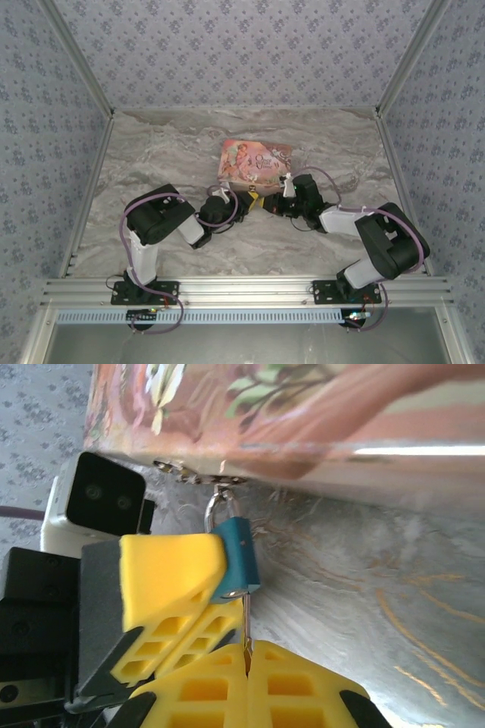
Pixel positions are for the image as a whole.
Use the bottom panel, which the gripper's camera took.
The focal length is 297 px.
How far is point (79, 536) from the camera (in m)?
0.166
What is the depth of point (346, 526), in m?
0.133
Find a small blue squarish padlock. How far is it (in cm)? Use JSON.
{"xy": [236, 557], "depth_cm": 9.7}
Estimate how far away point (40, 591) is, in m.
0.125
